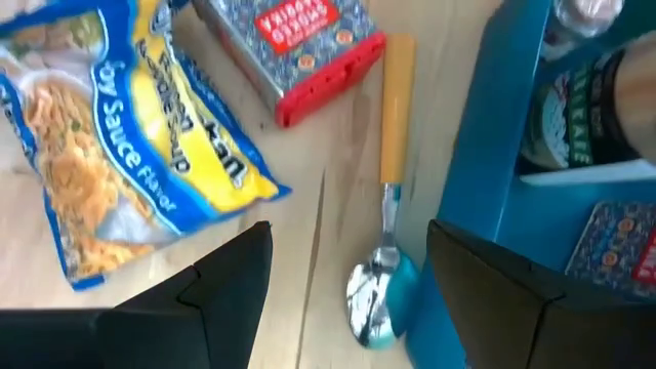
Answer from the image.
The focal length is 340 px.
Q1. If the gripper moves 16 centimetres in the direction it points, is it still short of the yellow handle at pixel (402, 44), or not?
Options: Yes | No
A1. No

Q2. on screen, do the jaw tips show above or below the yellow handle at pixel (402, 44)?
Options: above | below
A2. below

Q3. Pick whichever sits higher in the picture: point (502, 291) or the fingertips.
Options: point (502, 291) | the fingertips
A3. the fingertips

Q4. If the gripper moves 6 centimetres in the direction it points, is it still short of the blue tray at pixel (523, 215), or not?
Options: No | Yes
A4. Yes

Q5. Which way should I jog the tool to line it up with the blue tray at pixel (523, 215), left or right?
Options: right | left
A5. right

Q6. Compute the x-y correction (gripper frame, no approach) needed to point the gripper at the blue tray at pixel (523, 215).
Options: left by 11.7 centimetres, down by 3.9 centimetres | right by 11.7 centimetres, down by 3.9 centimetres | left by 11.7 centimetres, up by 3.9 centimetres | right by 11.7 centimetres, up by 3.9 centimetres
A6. right by 11.7 centimetres, down by 3.9 centimetres

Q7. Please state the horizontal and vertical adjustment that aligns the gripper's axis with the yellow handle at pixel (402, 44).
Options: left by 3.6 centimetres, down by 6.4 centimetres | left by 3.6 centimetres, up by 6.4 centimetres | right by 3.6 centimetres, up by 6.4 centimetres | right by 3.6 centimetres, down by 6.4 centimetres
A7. right by 3.6 centimetres, up by 6.4 centimetres

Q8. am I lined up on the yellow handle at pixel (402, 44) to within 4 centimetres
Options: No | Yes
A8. No

